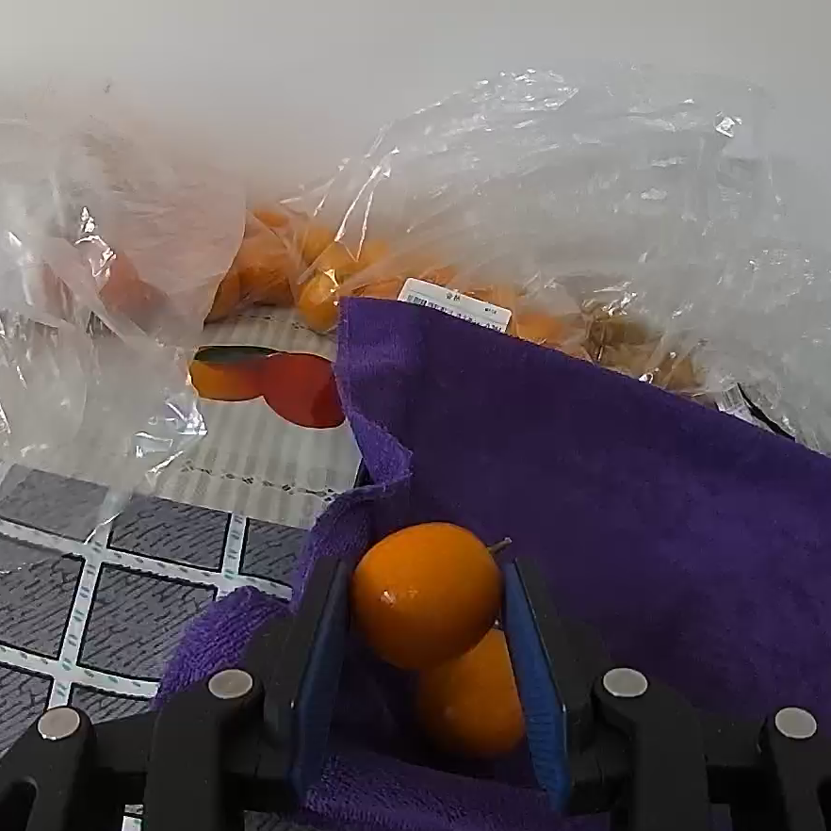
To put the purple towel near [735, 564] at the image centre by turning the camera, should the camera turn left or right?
right
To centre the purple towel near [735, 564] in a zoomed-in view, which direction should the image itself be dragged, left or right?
left
